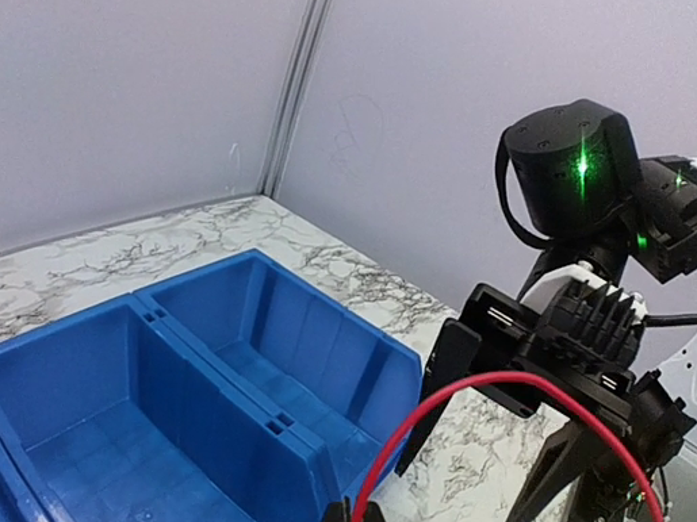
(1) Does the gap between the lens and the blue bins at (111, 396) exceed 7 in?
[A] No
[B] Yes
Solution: B
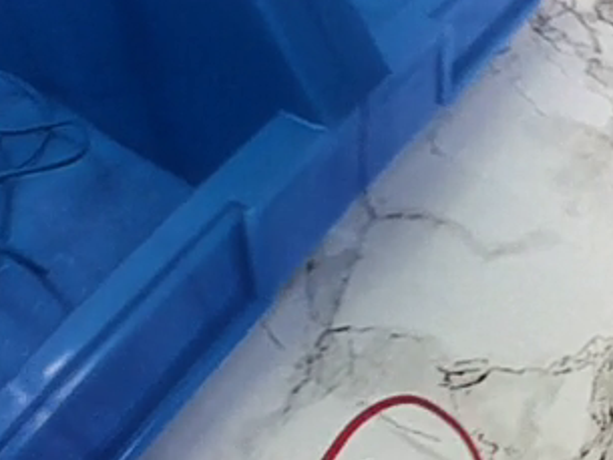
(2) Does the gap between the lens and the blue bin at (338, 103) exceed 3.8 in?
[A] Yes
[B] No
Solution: A
